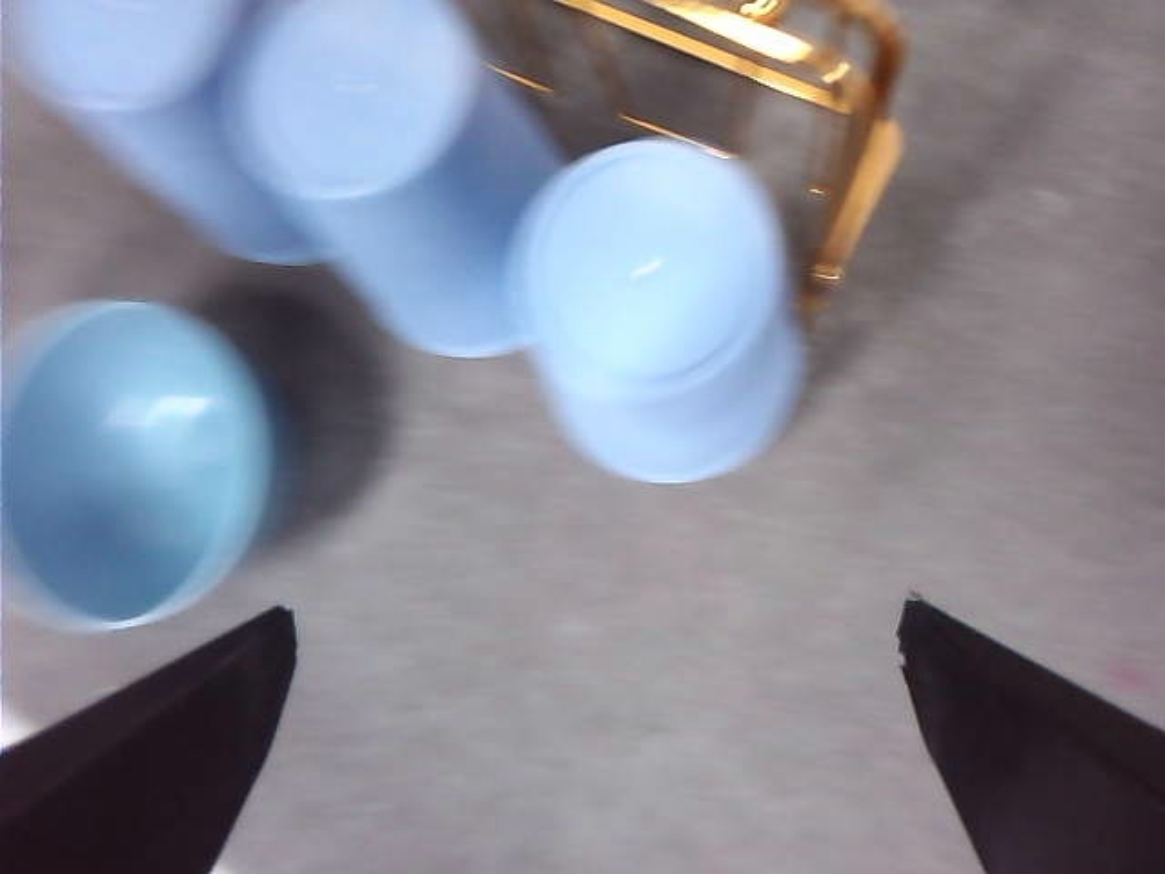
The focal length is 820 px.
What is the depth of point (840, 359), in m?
0.305
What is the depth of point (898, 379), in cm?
30.1
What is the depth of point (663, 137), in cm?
32.2
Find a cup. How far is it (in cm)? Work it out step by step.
Position in the image: (648, 272)
Edge pixels: (530, 335), (788, 288)
Span in pixels = sqrt((788 - 530)^2 + (335 - 288)^2) = 262 px
Actual span ≈ 5.7 cm
Depth = focal length * actual span / span in pixels = 820 * 5.7 / 262 = 17.8 cm
